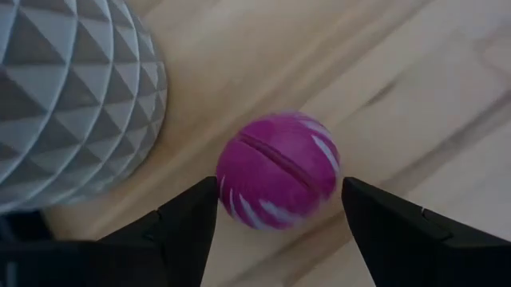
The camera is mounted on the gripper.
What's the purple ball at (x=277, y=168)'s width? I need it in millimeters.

I'd say 53 mm.

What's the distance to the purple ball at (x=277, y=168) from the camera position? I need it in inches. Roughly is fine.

About 4 in from the camera.

